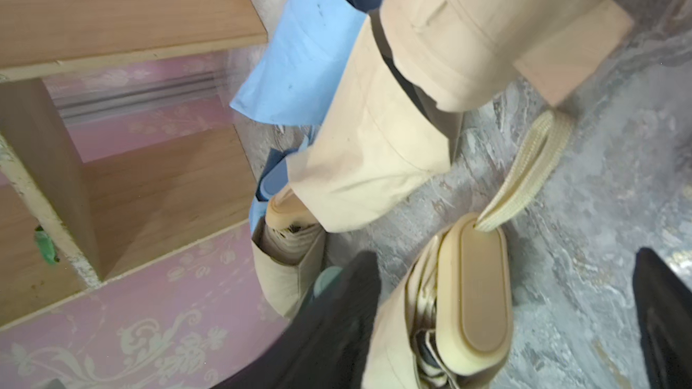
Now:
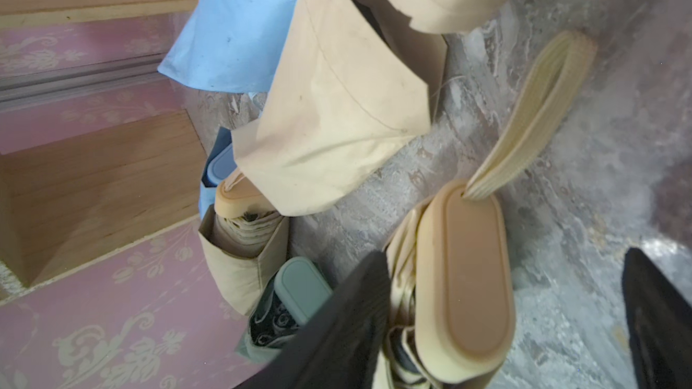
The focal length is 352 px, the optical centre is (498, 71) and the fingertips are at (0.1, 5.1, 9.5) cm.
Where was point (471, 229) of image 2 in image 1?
[481, 251]
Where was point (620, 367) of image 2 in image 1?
[599, 373]
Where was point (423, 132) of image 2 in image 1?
[444, 171]
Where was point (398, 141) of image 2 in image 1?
[424, 176]
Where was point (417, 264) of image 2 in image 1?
[438, 279]
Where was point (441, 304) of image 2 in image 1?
[456, 311]
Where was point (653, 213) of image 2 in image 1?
[618, 250]
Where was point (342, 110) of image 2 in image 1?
[382, 154]
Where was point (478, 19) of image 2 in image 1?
[484, 101]
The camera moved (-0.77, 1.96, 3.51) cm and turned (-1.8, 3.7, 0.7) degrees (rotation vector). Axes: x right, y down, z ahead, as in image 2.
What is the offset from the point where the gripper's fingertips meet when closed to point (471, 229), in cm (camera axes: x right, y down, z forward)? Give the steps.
In image 1: (481, 251)
Lens distortion: small, but non-square pixels can throw off triangulation
Depth by eye ~ 12.0 cm
Right of the camera ~ -0.9 cm
Down from the camera ~ 5.0 cm
From the fingertips = (right, down, depth) - fingertips = (-0.9, 5.0, 12.0) - (0.1, 5.1, 9.5) = (-1.0, -0.1, 2.5) cm
Between the fingers? no
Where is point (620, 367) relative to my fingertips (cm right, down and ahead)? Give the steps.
In image 1: (599, 373)
Lens distortion: small
Without the rotation = (599, 373) rotated by (1.8, -3.7, -0.7) degrees = (576, 349)
Parallax in x = 576 - 620 = -44 px
Pixels from centre = 576 - 498 = 78 px
Depth = (focal length * move right - pixels from centre * move ahead) / parallax = (352 * (-0.77) - 78 * 3.51) / (-44) = (-271.04 - 273.78) / (-44) = -544.82 / (-44) = 12.4 cm
Right of the camera ~ 4.3 cm
Down from the camera ~ 9.8 cm
From the fingertips = (right, down, depth) - fingertips = (4.3, 9.8, 12.4) - (0.1, 5.1, 9.5) = (4.2, 4.7, 2.9) cm
Between the fingers? no
